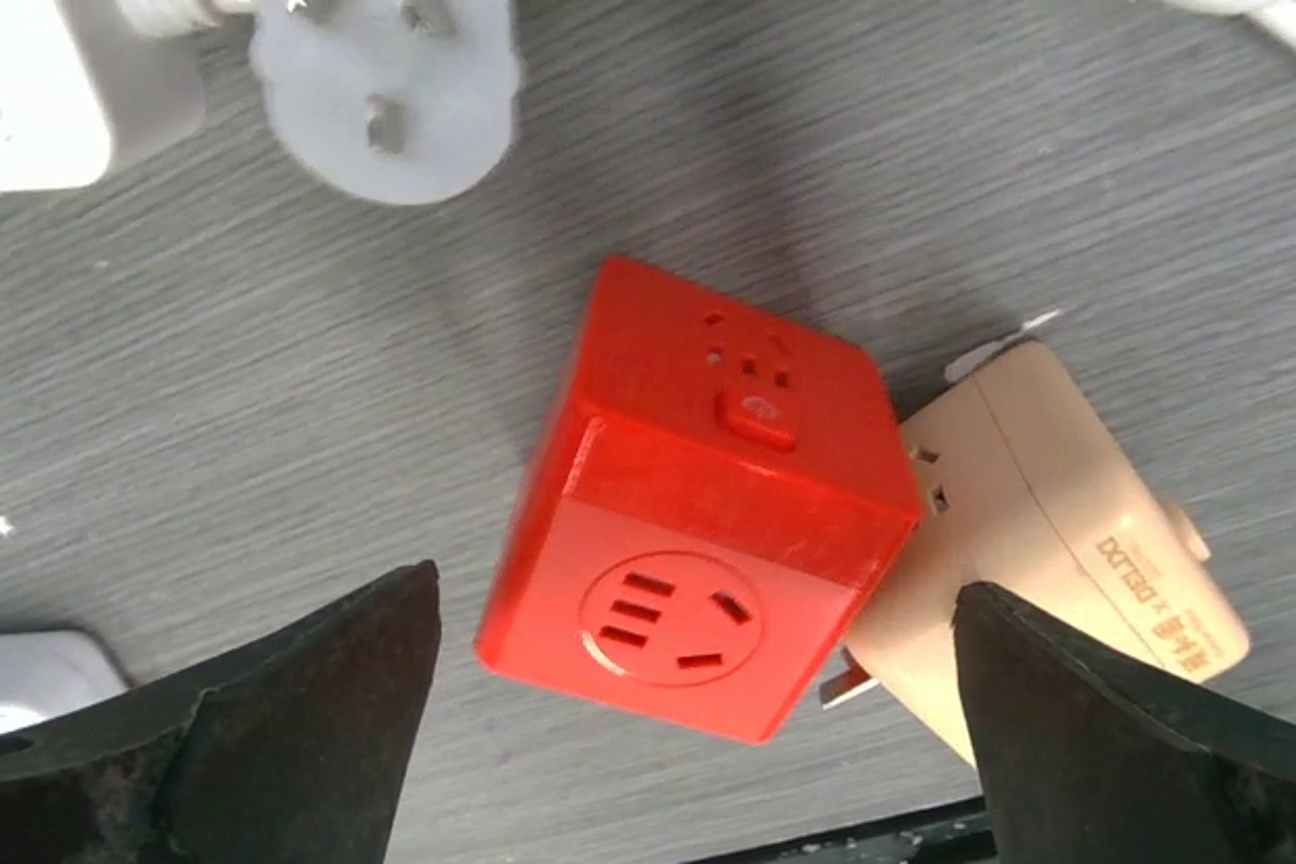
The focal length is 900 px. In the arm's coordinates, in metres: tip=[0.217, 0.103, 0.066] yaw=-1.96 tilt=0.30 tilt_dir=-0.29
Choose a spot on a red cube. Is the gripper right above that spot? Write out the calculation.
Red cube: pixel (699, 519)
Spot straight below the gripper: (693, 601)
Error right in the picture ≈ 0.002 m
Error up in the picture ≈ 0.017 m
Picture right, in the arm's axes = (cos(yaw), sin(yaw)) = (cos(-1.96), sin(-1.96)) = (-0.379, -0.925)
Picture up, in the arm's axes = (-sin(yaw), cos(yaw)) = (0.925, -0.379)
Move = error right · picture right + error up · picture up = 0.002 · (-0.379, -0.925) + 0.017 · (0.925, -0.379) = (0.015, -0.008) m
Target = tip + move = (0.217, 0.103) + (0.015, -0.008) = (0.232, 0.095) m
Distance to move = √(0.015² + (-0.008)²) = 0.017 m
Lined up (within 0.02 m)? 0.017 < 0.02, so yes
